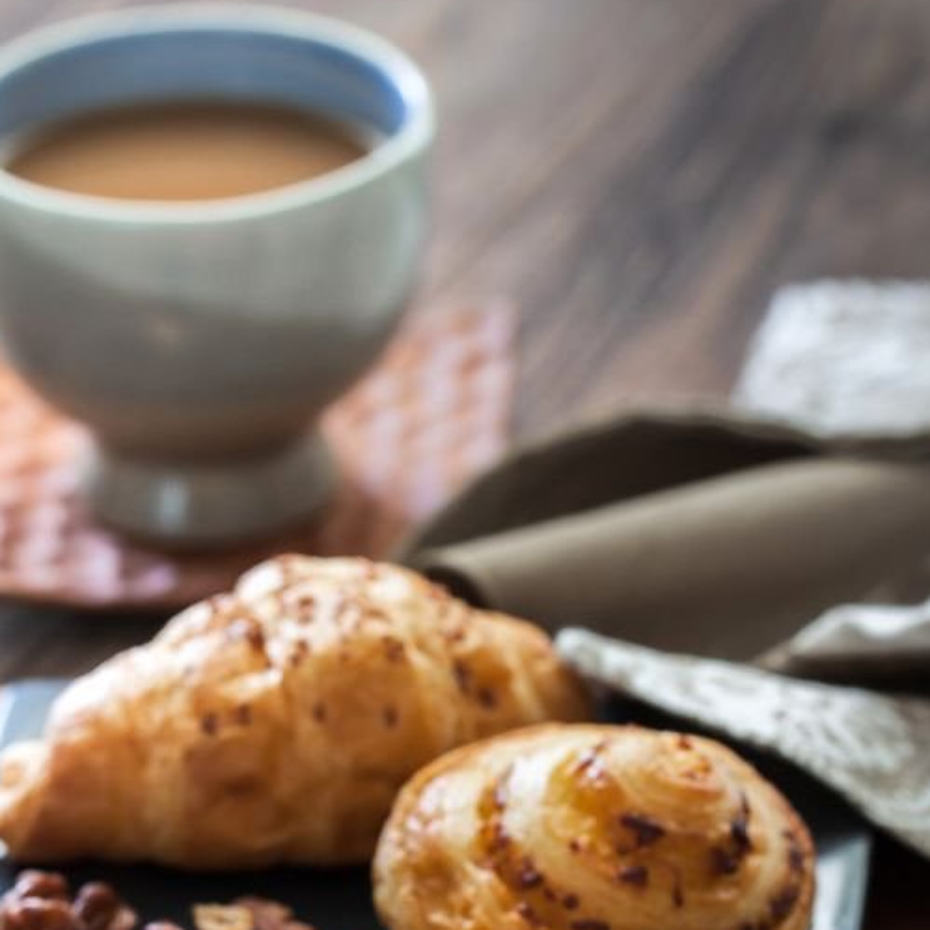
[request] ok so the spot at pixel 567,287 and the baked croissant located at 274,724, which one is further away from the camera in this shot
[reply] the spot at pixel 567,287
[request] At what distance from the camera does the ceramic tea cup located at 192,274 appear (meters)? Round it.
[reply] 0.62 m
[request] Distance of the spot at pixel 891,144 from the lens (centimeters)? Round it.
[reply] 77 cm
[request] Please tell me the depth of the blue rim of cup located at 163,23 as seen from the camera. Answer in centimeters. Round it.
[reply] 66 cm
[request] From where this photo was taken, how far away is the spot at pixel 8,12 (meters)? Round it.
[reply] 0.82 m
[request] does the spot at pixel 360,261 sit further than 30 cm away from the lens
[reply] yes
